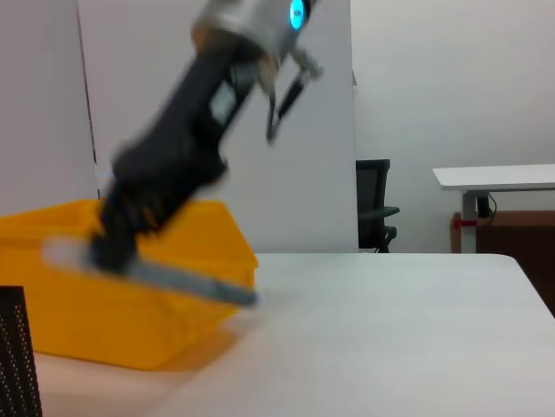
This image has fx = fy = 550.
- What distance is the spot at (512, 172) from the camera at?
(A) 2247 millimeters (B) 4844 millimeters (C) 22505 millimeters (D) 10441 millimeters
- (A) 2247 millimeters
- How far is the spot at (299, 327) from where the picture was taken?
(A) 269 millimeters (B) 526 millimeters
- (B) 526 millimeters
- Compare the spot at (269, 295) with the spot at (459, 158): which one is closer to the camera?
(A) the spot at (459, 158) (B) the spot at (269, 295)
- (B) the spot at (269, 295)
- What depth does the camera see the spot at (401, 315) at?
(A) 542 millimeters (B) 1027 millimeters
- (A) 542 millimeters
